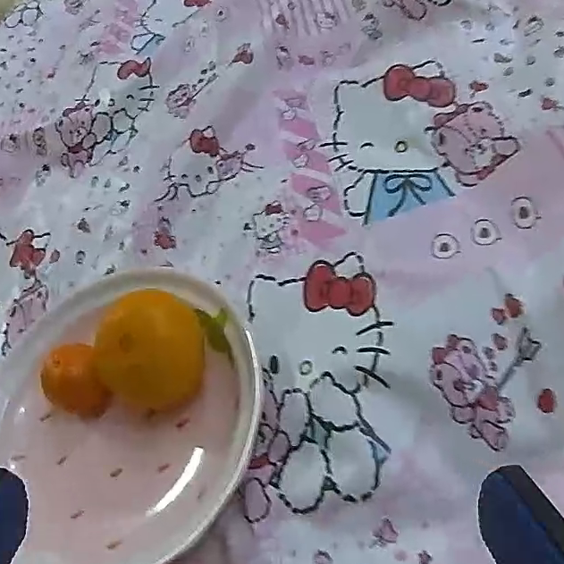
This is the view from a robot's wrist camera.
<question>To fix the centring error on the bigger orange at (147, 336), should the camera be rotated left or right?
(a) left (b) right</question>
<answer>a</answer>
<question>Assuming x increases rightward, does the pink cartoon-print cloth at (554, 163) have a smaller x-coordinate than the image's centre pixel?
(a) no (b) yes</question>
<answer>a</answer>
